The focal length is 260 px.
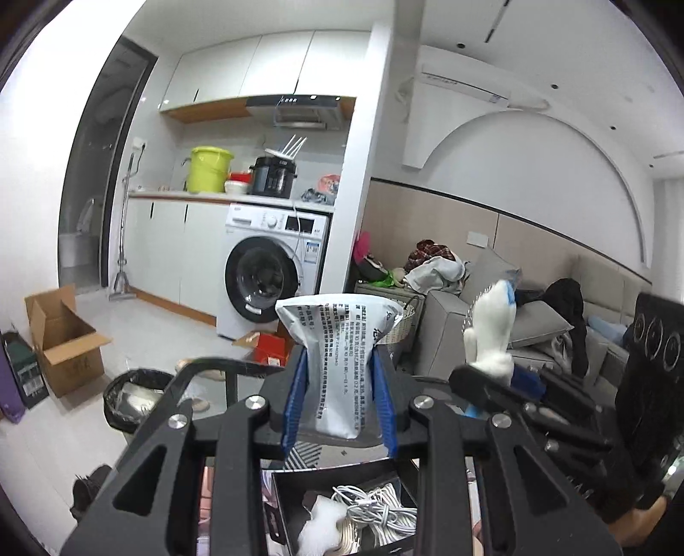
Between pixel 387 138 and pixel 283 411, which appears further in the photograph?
pixel 387 138

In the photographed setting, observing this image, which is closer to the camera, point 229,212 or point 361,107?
point 361,107

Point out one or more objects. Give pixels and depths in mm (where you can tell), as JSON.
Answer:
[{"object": "dark box", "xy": [282, 505]}, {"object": "soft white pack", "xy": [338, 364], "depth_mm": 118}]

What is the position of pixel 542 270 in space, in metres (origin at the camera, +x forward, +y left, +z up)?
(1.727, -1.689, 0.114)

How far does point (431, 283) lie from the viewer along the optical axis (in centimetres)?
155.8

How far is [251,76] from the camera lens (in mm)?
1424

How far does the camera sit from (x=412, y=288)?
1.601 m

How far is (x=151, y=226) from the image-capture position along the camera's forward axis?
1591mm

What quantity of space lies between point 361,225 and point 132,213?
1868mm

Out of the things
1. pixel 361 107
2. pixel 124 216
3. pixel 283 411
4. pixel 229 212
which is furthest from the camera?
pixel 124 216

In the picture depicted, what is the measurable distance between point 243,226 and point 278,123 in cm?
102.7

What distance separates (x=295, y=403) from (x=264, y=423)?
1.5cm

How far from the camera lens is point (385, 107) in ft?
5.543

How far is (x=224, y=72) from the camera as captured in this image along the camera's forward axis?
1.437m

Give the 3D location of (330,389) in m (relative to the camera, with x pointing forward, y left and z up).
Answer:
(0.115, 0.005, -0.049)

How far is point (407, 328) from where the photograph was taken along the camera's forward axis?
1.328 m

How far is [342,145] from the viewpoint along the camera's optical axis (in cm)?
182.9

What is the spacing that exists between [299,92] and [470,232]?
159.5cm
